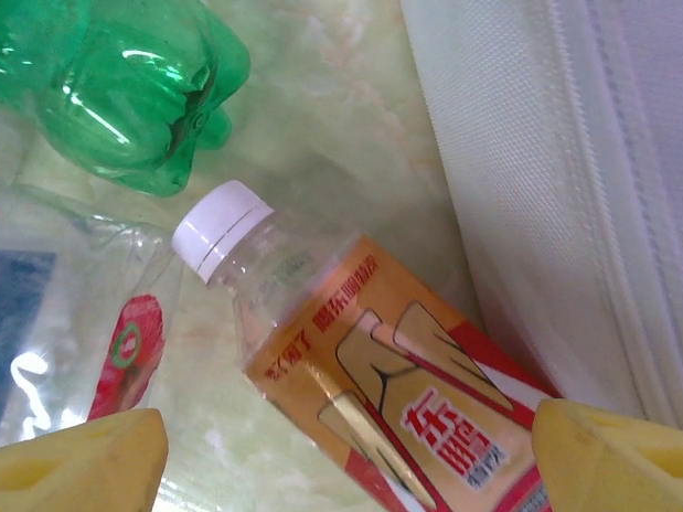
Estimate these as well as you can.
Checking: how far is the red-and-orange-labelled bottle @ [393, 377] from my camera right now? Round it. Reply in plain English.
The range from the camera to the red-and-orange-labelled bottle @ [393, 377] is 4 in.
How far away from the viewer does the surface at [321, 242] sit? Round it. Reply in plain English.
In this image, the depth of the surface at [321, 242] is roughly 5 in.
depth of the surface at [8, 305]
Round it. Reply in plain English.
The surface at [8, 305] appears at a camera distance of 4 in.
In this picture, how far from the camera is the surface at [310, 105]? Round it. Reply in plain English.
The surface at [310, 105] sits 7 in from the camera.
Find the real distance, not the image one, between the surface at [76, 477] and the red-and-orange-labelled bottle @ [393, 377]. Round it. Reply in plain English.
In the real scene, the surface at [76, 477] and the red-and-orange-labelled bottle @ [393, 377] are separated by 3 in, point to point.
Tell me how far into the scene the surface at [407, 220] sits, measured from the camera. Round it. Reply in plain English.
From the viewpoint of this photo, the surface at [407, 220] is 7 in away.
